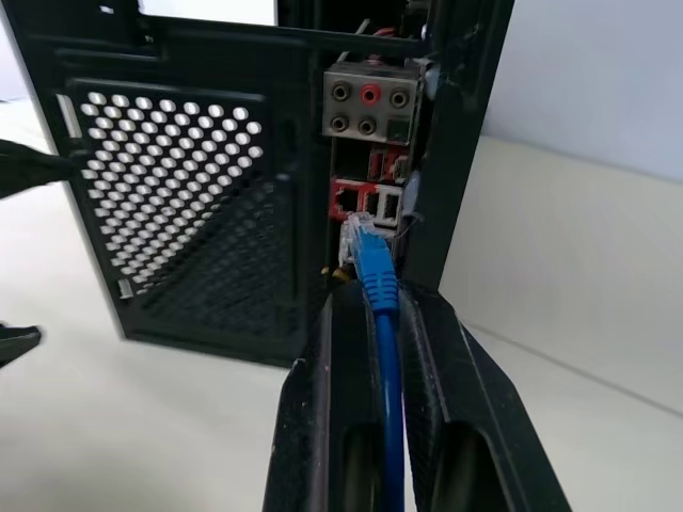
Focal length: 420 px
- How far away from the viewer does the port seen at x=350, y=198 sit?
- 184 mm or so.
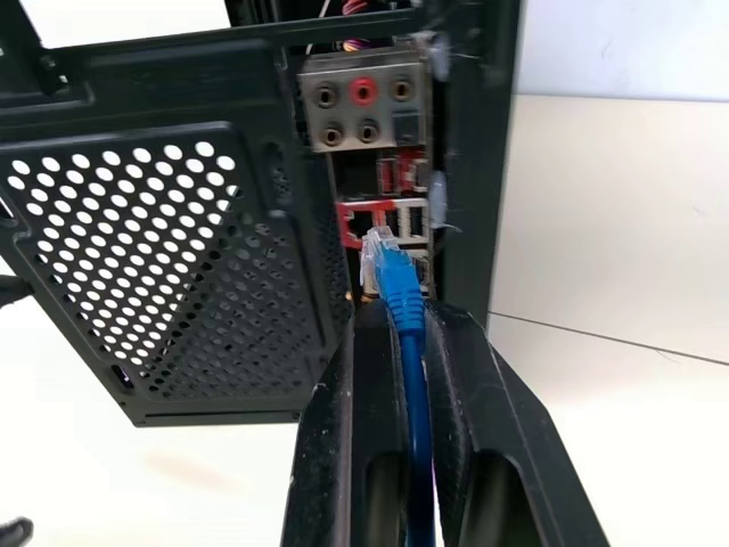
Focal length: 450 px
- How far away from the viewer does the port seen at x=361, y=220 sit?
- 158 mm or so.
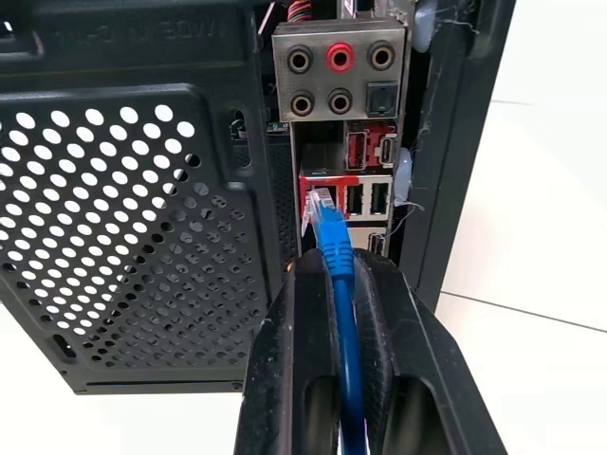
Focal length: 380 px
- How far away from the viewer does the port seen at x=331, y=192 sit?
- 128 mm or so.
